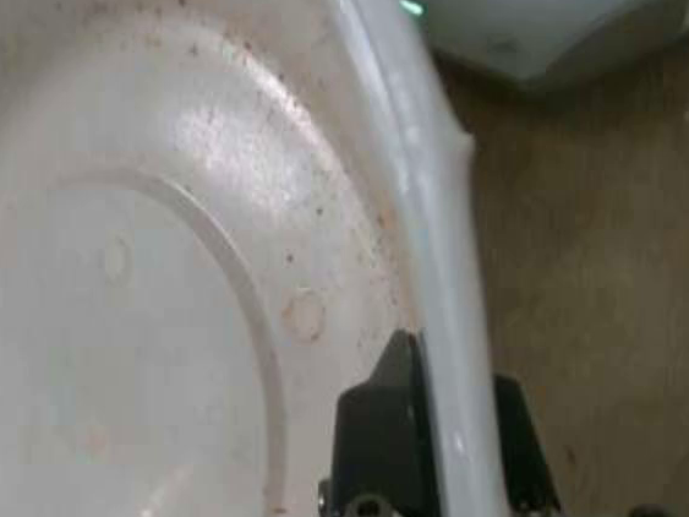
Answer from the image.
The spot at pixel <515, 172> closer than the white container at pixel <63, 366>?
no
